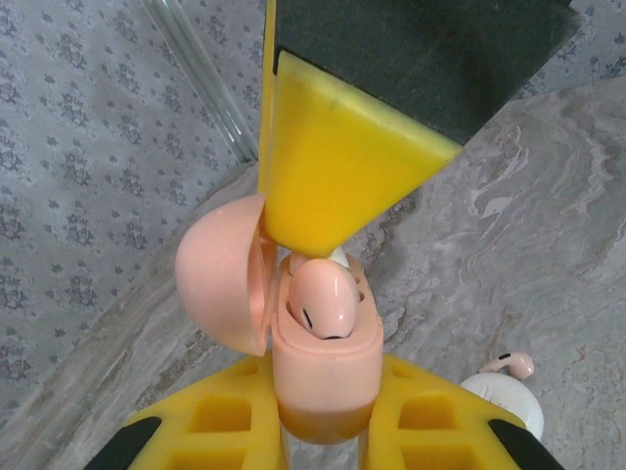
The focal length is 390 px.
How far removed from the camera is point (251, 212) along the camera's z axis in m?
0.081

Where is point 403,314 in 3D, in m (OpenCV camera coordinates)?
(0.071, 0.066, 0.320)

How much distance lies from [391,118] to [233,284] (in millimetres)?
38

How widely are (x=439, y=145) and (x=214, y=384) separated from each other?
0.059m

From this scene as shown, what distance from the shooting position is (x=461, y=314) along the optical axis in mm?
296

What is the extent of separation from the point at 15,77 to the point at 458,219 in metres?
0.577

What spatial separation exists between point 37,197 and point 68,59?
21.1cm

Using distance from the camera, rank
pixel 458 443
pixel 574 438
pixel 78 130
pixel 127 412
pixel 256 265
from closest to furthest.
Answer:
1. pixel 458 443
2. pixel 256 265
3. pixel 574 438
4. pixel 127 412
5. pixel 78 130

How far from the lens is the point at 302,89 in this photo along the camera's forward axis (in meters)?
0.060

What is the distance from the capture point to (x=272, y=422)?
6.1 cm

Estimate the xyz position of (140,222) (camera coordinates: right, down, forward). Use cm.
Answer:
(-29.0, -2.1, 62.5)

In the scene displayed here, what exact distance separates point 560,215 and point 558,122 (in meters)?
0.166

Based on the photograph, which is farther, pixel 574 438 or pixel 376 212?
pixel 574 438

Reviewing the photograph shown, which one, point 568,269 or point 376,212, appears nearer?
point 376,212

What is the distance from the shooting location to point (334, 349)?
0.204ft

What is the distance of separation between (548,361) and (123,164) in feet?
2.026

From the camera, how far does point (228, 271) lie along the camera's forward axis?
0.064 meters

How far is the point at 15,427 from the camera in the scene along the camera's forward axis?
1.376ft

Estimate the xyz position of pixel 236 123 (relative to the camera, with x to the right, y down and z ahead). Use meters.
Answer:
(-0.169, -0.232, 0.796)

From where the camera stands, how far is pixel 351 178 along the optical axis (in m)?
0.069

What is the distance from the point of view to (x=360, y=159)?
0.216 ft

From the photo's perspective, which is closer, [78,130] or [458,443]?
[458,443]

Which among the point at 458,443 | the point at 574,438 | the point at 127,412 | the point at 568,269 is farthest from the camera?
the point at 127,412
